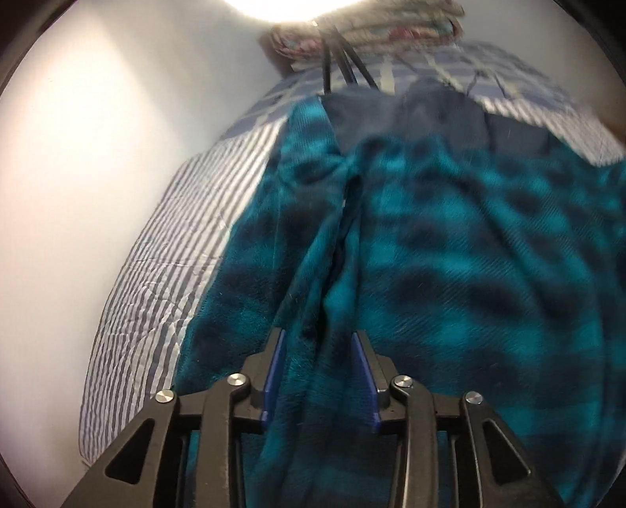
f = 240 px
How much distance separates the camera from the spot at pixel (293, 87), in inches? 24.1 in
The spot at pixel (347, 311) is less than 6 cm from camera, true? No
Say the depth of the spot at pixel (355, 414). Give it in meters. 0.112 m
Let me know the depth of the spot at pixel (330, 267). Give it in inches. 6.5 in
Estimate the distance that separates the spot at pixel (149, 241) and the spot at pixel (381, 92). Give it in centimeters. 45.2 cm
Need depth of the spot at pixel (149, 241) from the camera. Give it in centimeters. 34.9 cm
